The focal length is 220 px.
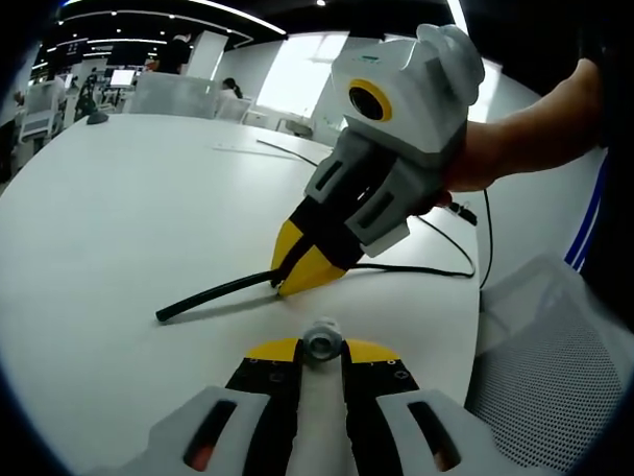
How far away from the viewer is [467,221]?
1.377 meters

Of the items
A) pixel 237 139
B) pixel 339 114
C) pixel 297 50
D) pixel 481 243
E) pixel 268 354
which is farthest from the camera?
pixel 297 50

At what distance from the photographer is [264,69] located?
159.06 inches

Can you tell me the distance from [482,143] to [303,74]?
448.4 centimetres

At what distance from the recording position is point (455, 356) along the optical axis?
0.537 ft

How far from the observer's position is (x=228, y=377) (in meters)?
0.094

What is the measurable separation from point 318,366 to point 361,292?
0.318 ft

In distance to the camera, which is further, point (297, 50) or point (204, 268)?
point (297, 50)

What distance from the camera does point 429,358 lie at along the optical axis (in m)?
0.154

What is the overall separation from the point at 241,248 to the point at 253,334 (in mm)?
88

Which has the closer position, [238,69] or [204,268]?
[204,268]

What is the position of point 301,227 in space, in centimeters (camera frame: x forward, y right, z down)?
(15.6, -1.1, -0.8)

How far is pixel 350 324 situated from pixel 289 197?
0.232 metres

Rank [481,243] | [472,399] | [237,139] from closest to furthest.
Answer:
[472,399], [237,139], [481,243]

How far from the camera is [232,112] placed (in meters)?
2.494

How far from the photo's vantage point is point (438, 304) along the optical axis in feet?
0.774

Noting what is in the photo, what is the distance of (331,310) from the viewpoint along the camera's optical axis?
16.9 cm

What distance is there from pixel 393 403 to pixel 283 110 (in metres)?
4.638

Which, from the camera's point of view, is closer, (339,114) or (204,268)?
(204,268)

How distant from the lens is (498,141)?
12.1cm

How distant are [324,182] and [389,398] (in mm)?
139

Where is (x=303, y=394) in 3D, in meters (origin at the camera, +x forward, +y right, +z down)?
(0.101, -0.008, 0.087)

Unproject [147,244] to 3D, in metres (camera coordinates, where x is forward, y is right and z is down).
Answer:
(0.142, -0.140, 0.005)
